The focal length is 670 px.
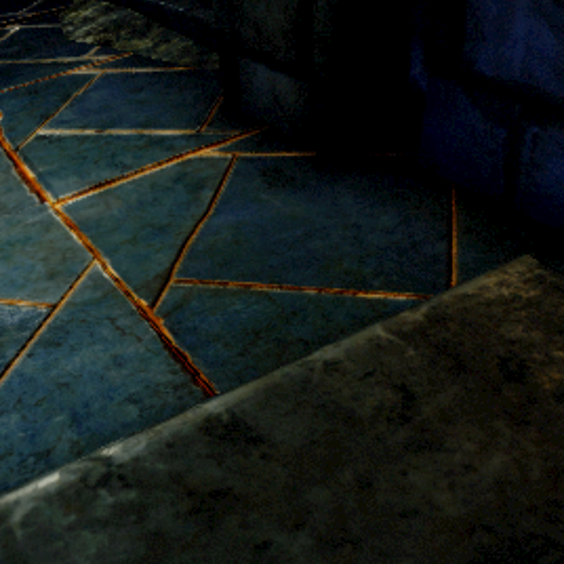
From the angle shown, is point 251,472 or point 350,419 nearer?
point 251,472

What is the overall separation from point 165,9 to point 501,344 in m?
2.49

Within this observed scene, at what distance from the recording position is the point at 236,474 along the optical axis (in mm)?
778

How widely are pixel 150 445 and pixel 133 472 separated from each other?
0.15 ft

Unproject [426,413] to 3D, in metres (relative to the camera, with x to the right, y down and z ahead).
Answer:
(0.17, 0.16, 0.85)

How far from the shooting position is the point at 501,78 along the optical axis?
58.7 inches

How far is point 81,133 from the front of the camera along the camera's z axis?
2155 mm

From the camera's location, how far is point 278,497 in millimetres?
751

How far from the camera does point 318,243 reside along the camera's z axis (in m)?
1.53

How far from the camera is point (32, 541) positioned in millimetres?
702

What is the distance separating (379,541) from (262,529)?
0.39 ft

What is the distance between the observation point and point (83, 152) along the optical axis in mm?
2026

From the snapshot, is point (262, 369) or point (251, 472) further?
point (262, 369)

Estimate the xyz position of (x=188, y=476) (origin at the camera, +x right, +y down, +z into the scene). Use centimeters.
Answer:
(-11, 23, 78)

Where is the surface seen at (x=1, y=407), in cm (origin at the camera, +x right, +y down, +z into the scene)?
(-49, 22, 110)

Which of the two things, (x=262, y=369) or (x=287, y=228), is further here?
(x=287, y=228)

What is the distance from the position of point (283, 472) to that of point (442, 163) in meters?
1.14

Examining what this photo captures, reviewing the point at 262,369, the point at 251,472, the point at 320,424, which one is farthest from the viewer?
the point at 262,369

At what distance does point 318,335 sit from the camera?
4.13ft

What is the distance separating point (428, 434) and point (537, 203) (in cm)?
86

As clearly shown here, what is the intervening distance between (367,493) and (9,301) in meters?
0.92

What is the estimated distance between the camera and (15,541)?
70 centimetres

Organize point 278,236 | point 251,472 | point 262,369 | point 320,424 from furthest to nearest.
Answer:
point 278,236
point 262,369
point 320,424
point 251,472
